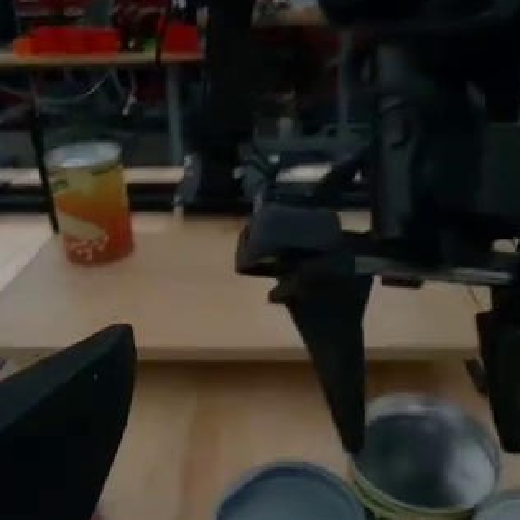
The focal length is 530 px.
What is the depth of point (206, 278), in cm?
47.7
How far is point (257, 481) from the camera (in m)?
0.241
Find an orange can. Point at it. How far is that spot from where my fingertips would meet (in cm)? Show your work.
Where the fingertips would meet: pixel (329, 356), depth ≈ 11.0 cm
Orange can: pixel (84, 165), depth ≈ 45.0 cm
Ahead = object depth - fingertip depth = 45.0 - 11.0 = 34.0 cm
Right of the fingertips ≈ -17.5 cm
Down from the fingertips ≈ -10.2 cm
Straight-line distance = √(ahead² + right² + down²) = √(34.0² + (-17.5)² + (-10.2)²) = 39.6 cm
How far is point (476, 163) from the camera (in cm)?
20.2
